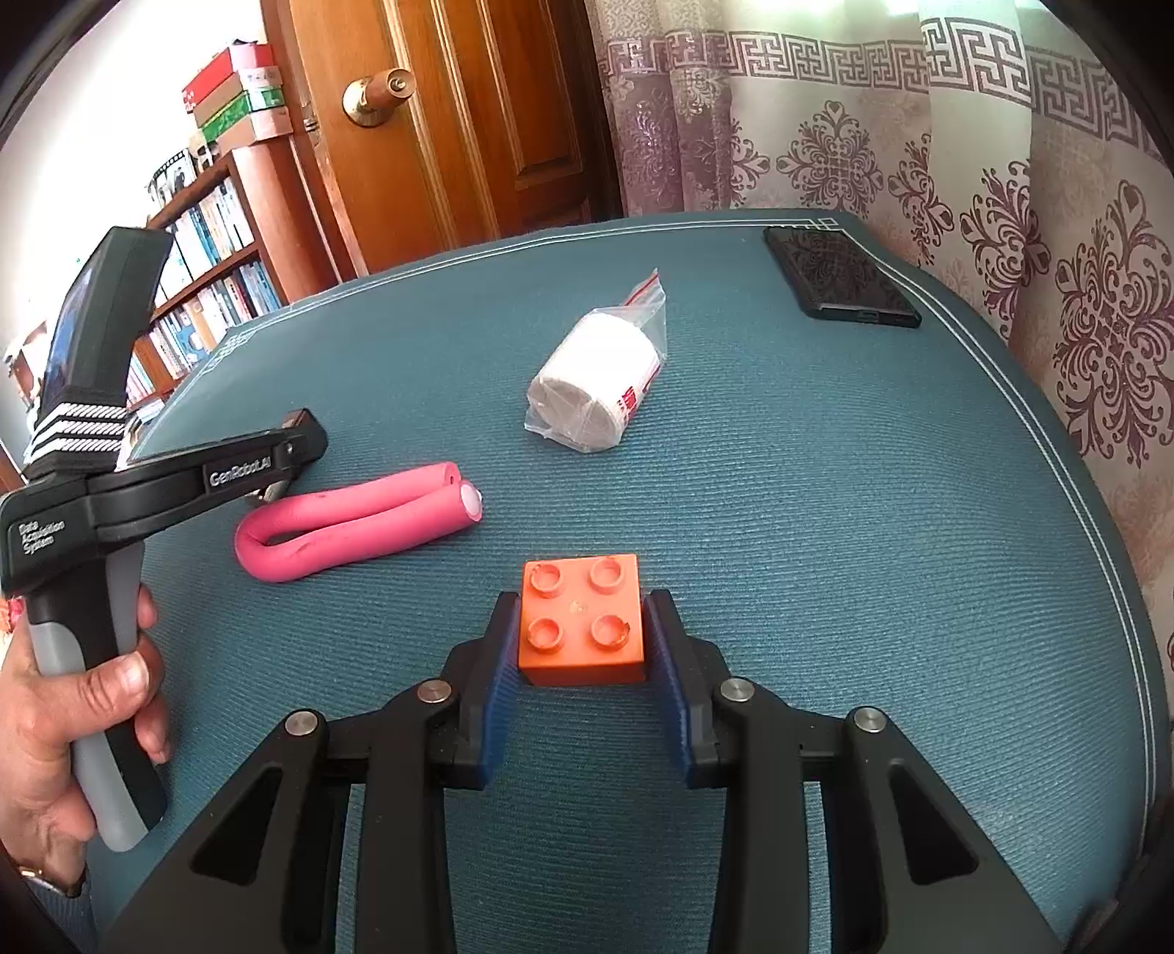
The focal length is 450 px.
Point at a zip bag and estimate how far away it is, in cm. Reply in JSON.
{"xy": [599, 392], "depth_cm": 14.4}
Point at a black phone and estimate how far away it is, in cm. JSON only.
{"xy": [841, 287], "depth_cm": 22.0}
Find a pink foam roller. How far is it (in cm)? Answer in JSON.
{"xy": [352, 517], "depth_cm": 15.9}
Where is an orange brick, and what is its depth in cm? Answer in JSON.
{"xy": [582, 621], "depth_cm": 10.8}
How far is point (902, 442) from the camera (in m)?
0.146
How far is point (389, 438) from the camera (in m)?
0.206
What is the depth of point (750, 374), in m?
0.189
